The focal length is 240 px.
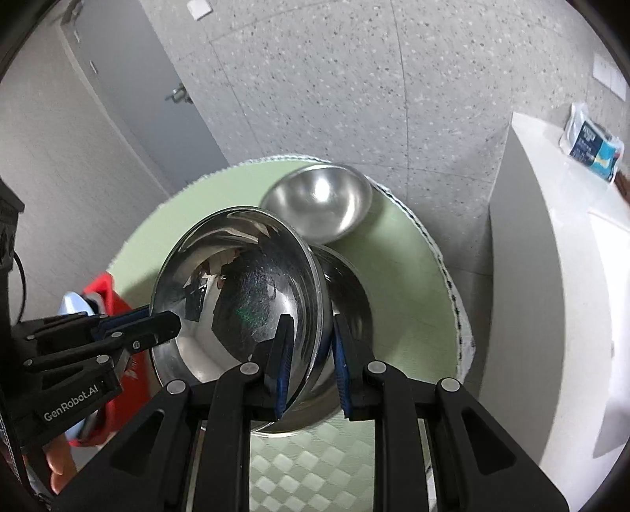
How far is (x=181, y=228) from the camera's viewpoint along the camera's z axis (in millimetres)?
366

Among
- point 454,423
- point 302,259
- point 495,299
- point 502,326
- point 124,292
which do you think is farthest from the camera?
point 495,299

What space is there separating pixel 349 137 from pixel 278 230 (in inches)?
30.32

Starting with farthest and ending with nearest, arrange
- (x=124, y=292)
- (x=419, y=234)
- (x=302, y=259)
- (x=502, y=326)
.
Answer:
(x=502, y=326)
(x=124, y=292)
(x=419, y=234)
(x=302, y=259)

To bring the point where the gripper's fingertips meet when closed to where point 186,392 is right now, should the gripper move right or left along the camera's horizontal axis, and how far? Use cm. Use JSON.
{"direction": "left", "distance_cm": 4.0}

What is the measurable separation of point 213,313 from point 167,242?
0.261 meters

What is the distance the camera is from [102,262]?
1347 millimetres

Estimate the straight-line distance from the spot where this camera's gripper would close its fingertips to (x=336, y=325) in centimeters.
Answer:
2.5

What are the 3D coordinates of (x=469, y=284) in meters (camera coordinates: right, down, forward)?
(0.806, 0.126, 1.027)

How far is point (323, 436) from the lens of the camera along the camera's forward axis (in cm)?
16.6

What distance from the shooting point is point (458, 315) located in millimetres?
187

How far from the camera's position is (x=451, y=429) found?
45 mm

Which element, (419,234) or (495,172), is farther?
(495,172)

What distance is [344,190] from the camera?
0.251m

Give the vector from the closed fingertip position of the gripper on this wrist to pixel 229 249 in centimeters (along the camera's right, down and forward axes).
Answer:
(-5.8, -4.4, 3.8)

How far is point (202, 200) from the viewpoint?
391mm

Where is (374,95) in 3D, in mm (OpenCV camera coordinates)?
(198, -494, 593)

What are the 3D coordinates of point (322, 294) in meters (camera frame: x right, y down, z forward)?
(0.006, 0.016, 0.112)

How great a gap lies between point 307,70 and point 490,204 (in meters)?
0.784

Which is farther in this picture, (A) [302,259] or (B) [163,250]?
(B) [163,250]

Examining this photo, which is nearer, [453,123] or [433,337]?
[433,337]

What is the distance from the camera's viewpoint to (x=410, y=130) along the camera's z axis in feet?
2.118

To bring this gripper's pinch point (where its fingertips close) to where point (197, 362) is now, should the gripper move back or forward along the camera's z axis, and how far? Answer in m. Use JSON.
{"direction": "forward", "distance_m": 0.029}

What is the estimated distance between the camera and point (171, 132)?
1.146 m

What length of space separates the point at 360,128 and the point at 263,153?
465 millimetres

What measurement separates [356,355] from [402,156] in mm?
828

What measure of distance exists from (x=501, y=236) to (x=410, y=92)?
50.2 cm
